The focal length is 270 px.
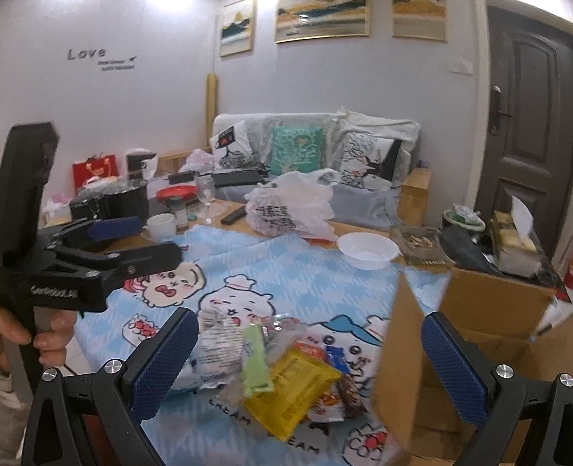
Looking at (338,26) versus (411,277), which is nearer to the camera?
(411,277)

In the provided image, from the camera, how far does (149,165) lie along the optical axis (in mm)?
1766

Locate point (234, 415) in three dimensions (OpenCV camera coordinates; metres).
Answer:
(-0.065, 0.212, 0.253)

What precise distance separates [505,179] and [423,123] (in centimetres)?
79.3

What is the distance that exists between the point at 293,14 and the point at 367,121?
1.17 metres

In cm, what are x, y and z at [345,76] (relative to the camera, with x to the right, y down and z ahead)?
(41.0, -114.3, 166.0)

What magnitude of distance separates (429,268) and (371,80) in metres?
1.57

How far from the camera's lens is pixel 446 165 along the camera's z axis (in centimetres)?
152.0

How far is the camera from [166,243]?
6.46 inches

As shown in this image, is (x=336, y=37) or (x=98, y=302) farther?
(x=336, y=37)

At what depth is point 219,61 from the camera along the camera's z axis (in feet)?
7.08

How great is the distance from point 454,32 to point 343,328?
196.8 centimetres

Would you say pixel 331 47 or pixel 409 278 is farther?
pixel 331 47

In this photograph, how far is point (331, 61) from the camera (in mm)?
1668

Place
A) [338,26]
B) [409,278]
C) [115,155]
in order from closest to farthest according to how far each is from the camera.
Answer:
1. [409,278]
2. [338,26]
3. [115,155]

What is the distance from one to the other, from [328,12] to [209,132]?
156.7cm

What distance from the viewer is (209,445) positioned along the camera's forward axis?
211mm

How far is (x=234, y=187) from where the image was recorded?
165.1 cm

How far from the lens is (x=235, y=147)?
6.887 feet

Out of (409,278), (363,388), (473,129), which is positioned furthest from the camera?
(473,129)

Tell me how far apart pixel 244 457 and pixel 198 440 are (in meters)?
0.05

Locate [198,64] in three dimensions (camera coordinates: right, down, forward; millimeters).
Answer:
(-869, -1606, 2070)

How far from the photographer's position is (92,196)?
0.57 metres
